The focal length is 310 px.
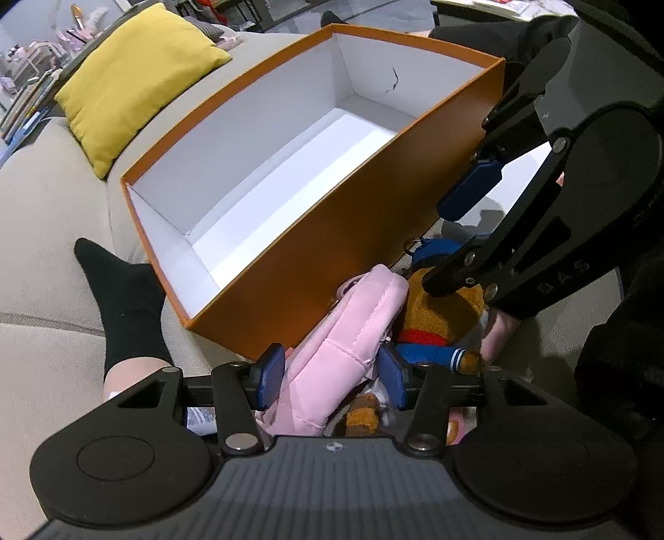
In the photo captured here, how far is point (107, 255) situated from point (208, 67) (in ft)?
1.678

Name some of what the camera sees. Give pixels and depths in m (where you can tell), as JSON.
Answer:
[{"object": "pink pouch", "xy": [332, 353], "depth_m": 0.144}, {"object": "orange box", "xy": [365, 233], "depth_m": 0.178}, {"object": "yellow cushion", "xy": [137, 79], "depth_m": 0.510}, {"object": "beige sofa", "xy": [46, 233]}, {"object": "black sock", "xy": [125, 303], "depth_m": 0.285}]

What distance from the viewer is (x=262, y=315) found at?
0.530 ft

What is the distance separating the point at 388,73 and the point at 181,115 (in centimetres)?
44.0

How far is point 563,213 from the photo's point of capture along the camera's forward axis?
68 mm

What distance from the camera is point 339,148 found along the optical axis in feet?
1.017

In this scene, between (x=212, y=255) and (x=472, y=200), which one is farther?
(x=212, y=255)

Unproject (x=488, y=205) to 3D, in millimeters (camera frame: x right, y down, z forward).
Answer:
(130, -60, 233)

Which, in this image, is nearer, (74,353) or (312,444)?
(312,444)

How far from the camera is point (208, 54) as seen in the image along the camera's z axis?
0.541m

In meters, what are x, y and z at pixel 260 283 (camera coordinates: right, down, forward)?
(-0.035, 0.003, 0.144)

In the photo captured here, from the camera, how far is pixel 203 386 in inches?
3.48

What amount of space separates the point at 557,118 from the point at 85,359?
0.412 m

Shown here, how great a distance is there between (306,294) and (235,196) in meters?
0.199

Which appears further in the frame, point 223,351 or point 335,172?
point 335,172

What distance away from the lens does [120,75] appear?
505 mm

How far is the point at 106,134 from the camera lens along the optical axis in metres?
0.522

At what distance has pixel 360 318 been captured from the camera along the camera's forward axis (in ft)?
0.495
